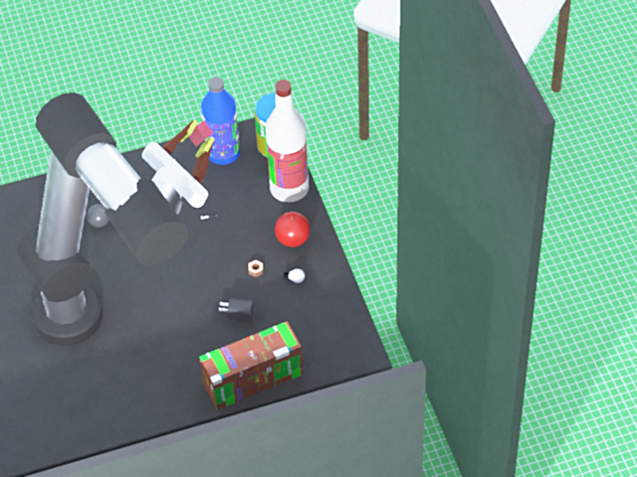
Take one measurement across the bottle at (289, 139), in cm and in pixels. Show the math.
Real span ≈ 7.3 cm
Endpoints: (267, 141), (306, 139)
Span in the image = √((306 - 267)² + (141 - 139)²) = 39 px
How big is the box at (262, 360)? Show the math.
Real span ≈ 18.6 cm
Endpoints: (204, 384), (300, 345)
Span in the image = √((300 - 204)² + (384 - 345)²) = 104 px
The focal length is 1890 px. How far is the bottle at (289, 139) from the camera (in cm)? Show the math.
Depth = focal length × real span / span in the image = 1890 × 7.3 / 39 = 353.8 cm
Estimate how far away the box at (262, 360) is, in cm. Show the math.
Depth = focal length × real span / span in the image = 1890 × 18.6 / 104 = 338.0 cm
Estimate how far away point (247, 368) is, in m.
3.341
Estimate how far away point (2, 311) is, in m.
3.544
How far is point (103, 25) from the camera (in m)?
5.222
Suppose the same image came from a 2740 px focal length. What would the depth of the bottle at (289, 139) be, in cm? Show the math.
Depth = focal length × real span / span in the image = 2740 × 7.3 / 39 = 512.9 cm
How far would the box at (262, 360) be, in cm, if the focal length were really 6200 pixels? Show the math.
Depth = focal length × real span / span in the image = 6200 × 18.6 / 104 = 1108.8 cm
